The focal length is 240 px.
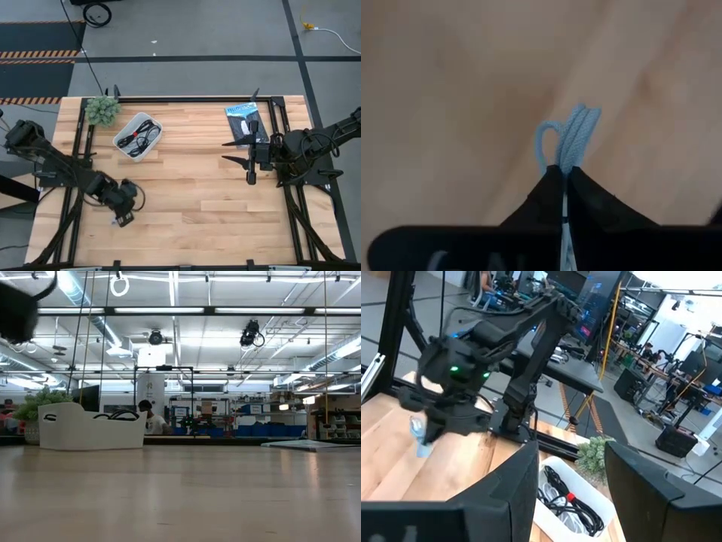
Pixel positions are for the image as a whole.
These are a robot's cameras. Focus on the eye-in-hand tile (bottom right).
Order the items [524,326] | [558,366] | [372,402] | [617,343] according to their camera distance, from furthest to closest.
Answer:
[617,343]
[558,366]
[372,402]
[524,326]

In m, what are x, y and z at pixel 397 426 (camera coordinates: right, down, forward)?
(-0.338, 0.047, 0.583)

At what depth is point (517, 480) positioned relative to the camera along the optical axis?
0.068 metres

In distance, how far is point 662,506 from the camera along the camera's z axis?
0.061 m

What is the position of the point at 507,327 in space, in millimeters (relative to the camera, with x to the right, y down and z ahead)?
(-62, -146, 452)

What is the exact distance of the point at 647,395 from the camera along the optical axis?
15.641 feet

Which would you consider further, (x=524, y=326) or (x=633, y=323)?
(x=633, y=323)

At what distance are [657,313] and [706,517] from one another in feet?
19.114

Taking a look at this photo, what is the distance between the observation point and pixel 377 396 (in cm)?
64.2

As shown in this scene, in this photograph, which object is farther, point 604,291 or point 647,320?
point 647,320

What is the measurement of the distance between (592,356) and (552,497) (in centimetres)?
108.7

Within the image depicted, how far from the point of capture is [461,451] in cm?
60.6

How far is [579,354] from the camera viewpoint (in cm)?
149.3

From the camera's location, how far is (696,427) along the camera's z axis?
434.1 cm

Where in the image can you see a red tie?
[572, 495]

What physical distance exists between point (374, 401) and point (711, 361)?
185.25 inches

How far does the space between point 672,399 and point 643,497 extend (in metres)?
4.946

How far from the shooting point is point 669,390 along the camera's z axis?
4.461 meters
